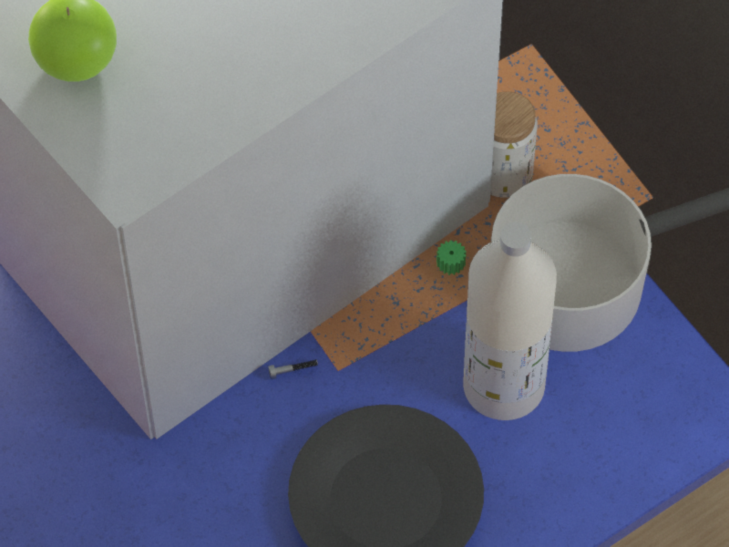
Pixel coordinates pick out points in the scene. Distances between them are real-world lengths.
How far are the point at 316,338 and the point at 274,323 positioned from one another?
84 millimetres

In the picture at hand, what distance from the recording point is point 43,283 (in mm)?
2917

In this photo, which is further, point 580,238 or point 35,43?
point 580,238

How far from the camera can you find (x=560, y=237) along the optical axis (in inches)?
119.59

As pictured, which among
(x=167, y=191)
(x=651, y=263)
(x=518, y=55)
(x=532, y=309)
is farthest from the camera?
(x=651, y=263)

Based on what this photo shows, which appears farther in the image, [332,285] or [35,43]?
[332,285]

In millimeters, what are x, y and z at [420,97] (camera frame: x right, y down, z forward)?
(56, -177, 2759)

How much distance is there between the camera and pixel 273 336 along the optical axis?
115.47 inches

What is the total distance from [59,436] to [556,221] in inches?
23.54

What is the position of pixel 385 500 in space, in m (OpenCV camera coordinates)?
(0.022, 0.238, 2.879)

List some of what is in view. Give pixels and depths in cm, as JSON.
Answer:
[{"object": "bottle", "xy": [508, 325], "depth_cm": 274.9}, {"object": "pot", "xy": [594, 250], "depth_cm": 302.9}]

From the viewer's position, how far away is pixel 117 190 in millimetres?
2566

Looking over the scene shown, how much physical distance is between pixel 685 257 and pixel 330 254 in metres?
0.905

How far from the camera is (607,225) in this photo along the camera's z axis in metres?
3.026

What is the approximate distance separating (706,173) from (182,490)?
918 mm

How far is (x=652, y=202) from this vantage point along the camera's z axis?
3.657m

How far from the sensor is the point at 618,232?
3020mm

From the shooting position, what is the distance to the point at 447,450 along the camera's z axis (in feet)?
9.505
